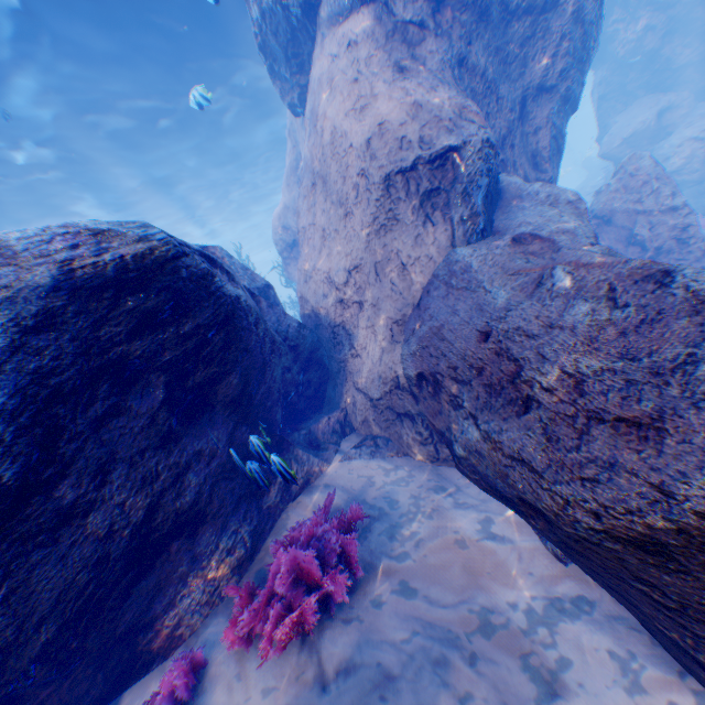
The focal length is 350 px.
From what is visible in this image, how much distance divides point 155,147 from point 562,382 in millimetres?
19307

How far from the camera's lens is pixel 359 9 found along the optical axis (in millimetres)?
6625

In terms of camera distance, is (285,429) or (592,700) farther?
(285,429)

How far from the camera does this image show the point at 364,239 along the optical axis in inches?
233

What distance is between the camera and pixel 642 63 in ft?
51.1

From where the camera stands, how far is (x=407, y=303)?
17.8 ft

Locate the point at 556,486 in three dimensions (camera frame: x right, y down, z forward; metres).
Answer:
(1.51, 0.99, 2.61)

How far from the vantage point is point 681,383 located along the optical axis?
2273mm

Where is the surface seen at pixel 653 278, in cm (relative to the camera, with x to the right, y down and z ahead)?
(238, -59, 279)

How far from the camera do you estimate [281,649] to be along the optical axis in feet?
9.63

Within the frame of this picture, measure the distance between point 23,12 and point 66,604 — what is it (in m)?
12.9

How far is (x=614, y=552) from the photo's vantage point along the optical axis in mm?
2412

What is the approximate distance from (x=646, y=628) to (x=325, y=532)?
2.88 m

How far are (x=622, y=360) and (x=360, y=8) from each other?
787 centimetres

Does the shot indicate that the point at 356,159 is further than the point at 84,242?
Yes

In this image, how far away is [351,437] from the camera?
240 inches

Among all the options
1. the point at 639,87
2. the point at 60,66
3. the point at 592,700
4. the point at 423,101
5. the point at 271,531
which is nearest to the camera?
the point at 592,700

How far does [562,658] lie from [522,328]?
2.76 meters

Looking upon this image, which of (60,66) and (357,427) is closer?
(357,427)

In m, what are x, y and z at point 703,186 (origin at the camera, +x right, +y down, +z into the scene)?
(14.17, -6.69, 14.23)

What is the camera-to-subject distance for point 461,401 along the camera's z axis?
3.76 metres

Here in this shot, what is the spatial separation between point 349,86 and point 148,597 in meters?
7.85

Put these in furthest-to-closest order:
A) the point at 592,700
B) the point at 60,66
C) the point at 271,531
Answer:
the point at 60,66
the point at 271,531
the point at 592,700
